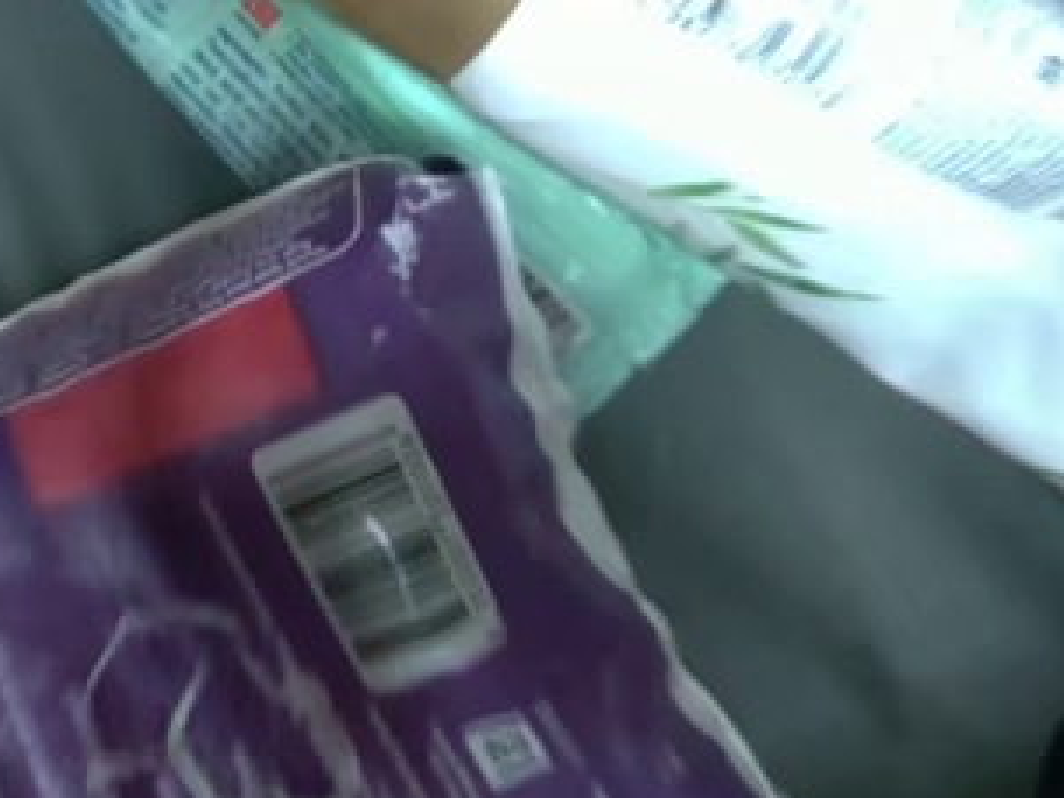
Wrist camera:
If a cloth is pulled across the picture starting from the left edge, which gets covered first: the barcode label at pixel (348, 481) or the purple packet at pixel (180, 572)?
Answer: the purple packet
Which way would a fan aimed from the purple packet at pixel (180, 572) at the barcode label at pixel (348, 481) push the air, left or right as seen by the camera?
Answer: right
